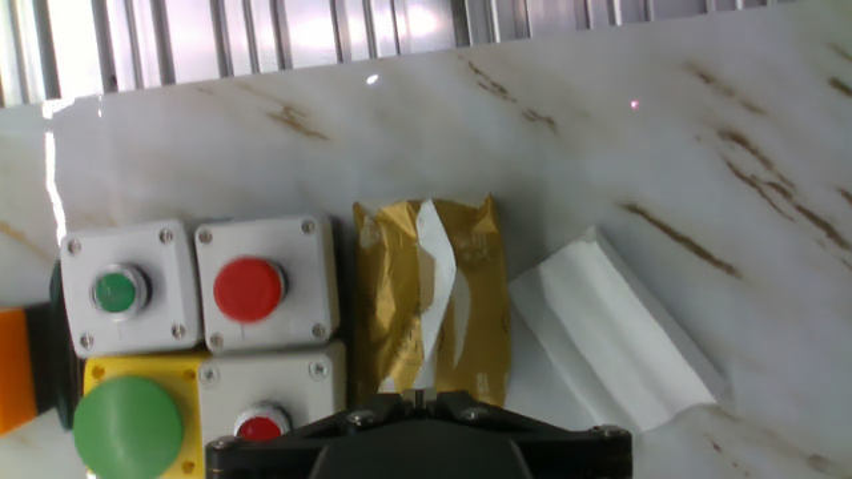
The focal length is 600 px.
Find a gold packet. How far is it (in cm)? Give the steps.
Pixel: (469, 359)
Edges: (355, 301), (507, 300)
Apparent size = sqrt((507 - 355)^2 + (301 - 300)^2) = 152 px
Actual size: about 9.4 cm
Distance from the camera = focal length * actual size / apparent size = 600 * 9.4 / 152 = 37.1 cm
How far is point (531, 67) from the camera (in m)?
0.395
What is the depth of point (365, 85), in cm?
39.8
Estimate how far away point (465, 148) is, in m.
0.398
